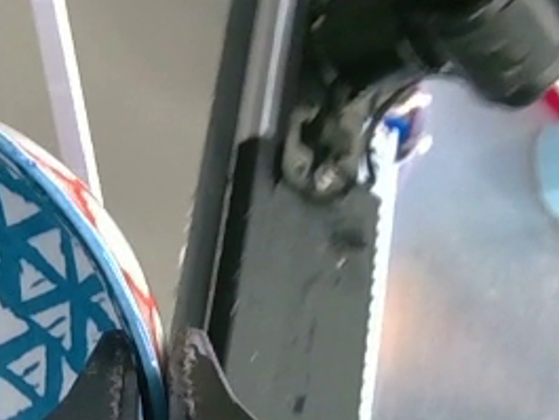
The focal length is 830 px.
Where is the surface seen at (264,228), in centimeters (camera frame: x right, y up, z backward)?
(-0.9, -1.1, -46.2)

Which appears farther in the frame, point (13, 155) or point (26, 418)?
point (26, 418)

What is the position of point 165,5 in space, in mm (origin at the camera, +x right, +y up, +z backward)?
(-60, 107, -430)

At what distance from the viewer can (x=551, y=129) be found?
0.755 metres

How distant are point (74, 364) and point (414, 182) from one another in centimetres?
46.0

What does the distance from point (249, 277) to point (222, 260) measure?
0.057 ft

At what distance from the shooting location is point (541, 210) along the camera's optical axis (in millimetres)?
746

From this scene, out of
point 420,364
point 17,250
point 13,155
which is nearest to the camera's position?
point 13,155

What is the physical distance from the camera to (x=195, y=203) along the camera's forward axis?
43.6 cm

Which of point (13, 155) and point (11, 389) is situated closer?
point (13, 155)

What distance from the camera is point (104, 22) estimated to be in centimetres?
39.5

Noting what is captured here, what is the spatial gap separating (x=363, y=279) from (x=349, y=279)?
15 millimetres

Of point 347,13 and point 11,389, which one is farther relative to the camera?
point 347,13

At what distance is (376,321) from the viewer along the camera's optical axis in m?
0.531

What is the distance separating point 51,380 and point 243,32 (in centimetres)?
35.0

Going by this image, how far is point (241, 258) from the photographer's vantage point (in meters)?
0.447

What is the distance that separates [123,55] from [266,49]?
0.108m

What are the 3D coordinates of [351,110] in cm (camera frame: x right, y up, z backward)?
(4.1, 5.9, -51.2)

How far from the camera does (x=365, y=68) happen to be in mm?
491

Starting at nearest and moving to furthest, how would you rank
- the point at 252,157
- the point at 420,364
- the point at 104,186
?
the point at 104,186 < the point at 252,157 < the point at 420,364

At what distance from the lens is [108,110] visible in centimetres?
38.9

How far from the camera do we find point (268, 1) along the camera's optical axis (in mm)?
496

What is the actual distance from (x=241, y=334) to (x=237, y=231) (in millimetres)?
56
